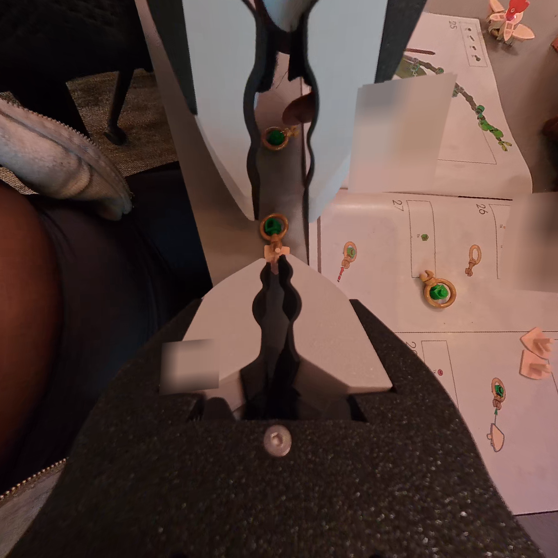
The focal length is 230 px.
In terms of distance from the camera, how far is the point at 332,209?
6.33 inches

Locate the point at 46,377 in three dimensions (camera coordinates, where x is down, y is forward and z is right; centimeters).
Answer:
(6.1, 14.5, -14.4)

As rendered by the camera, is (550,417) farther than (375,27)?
Yes

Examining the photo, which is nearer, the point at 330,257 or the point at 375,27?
the point at 375,27

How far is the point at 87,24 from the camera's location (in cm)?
20.4

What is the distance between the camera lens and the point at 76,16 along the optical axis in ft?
0.66

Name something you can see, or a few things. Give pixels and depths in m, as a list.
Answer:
- built flower (510, 27): 0.217 m
- green stud (273, 226): 0.150 m
- open instruction booklet (394, 306): 0.150 m

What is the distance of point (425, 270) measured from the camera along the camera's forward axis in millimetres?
158

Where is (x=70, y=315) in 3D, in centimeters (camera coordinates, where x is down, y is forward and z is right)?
(2.6, 16.6, -14.7)

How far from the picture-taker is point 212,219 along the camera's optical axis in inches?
5.96

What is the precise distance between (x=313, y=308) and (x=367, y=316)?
0.02m

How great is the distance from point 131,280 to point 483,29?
41.6 centimetres

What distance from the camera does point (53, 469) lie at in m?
0.12

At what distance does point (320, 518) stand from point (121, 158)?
1.21 m

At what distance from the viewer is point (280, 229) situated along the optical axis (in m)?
0.15

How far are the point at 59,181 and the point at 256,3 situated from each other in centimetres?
19.4

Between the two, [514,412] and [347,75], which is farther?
[514,412]

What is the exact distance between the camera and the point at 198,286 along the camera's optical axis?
290 mm
